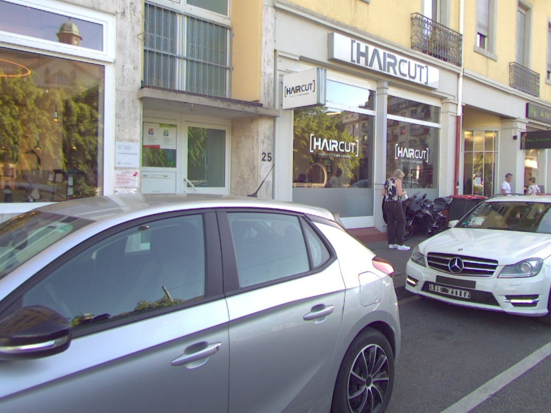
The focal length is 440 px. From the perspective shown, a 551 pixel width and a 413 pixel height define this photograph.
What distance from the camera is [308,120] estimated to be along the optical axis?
1548cm

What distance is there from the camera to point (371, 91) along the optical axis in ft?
33.3

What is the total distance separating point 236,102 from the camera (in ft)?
23.0

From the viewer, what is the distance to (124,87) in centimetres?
606

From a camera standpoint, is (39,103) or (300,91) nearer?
(300,91)

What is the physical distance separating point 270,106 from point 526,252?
177 inches

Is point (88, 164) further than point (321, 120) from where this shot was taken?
No

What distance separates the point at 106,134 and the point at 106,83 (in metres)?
0.69

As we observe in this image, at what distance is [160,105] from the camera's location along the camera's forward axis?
23.3 ft

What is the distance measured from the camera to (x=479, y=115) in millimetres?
15088

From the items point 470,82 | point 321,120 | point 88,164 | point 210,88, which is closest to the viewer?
point 88,164

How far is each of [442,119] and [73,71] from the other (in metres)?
9.23

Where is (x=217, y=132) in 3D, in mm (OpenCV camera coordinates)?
(-1096, -1358, 8254)

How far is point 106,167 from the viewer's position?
6022 millimetres

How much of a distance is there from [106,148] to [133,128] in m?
0.46

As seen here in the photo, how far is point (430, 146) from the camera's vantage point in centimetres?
1195

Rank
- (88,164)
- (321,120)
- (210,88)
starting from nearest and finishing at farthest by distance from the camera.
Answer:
1. (88,164)
2. (210,88)
3. (321,120)

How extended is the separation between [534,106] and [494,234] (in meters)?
12.5

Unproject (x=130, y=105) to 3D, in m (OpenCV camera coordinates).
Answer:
(-2.05, -1.38, 6.13)

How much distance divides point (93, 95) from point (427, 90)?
27.2ft

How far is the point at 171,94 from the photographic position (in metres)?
6.27

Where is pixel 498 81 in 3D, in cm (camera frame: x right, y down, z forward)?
(695, -376, 1331)

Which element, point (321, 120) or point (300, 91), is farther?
point (321, 120)
